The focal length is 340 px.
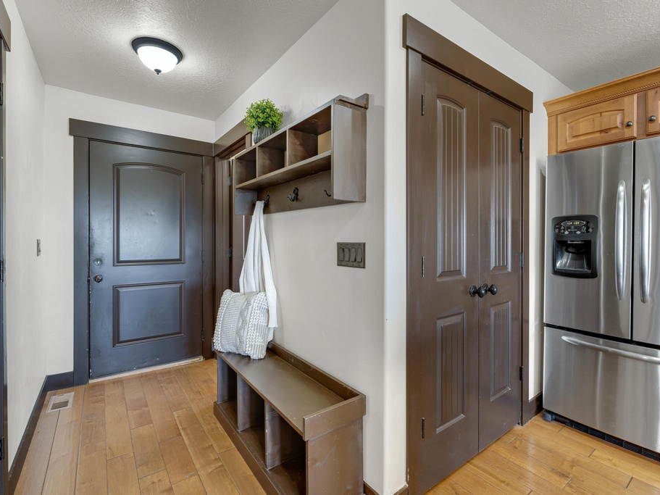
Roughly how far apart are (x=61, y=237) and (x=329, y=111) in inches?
104

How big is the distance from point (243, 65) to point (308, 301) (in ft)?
5.60

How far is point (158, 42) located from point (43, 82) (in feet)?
4.40

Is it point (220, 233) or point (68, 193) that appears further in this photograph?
point (220, 233)

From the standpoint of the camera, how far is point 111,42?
7.09 feet

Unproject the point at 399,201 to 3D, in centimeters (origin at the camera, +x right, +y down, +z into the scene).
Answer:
(31, -20, 151)

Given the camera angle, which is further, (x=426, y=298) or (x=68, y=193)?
(x=68, y=193)

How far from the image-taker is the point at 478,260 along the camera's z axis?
75.3 inches

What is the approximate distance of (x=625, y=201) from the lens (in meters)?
1.91

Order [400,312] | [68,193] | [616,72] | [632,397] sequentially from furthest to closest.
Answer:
[68,193] → [616,72] → [632,397] → [400,312]

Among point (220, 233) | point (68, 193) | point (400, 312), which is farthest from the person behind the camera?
point (220, 233)

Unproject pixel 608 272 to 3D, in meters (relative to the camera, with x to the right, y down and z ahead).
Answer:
(1.64, 0.14, 1.98)

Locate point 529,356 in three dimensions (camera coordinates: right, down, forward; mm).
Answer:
(1368, 742, 2309)

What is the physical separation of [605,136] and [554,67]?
0.64m

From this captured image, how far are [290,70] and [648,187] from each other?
2155mm

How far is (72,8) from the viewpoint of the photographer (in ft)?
6.10

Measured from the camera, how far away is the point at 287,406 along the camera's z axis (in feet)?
5.17

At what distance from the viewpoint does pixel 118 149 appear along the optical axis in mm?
3101

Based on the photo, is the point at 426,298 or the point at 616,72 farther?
the point at 616,72

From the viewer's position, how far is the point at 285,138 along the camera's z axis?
5.94 ft

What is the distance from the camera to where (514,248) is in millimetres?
2168

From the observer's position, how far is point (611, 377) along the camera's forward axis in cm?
200

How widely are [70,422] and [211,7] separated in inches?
108
